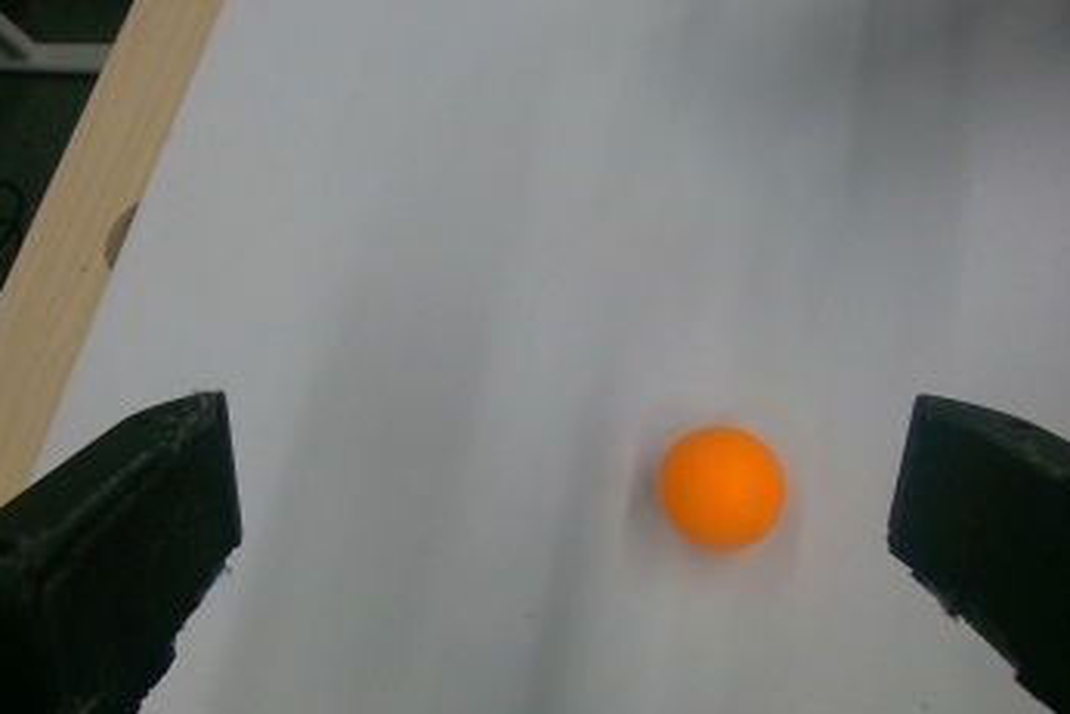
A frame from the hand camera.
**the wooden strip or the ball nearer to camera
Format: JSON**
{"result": "ball"}

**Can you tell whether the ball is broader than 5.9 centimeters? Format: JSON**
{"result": false}

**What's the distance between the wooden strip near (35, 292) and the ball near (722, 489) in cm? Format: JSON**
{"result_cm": 38.3}

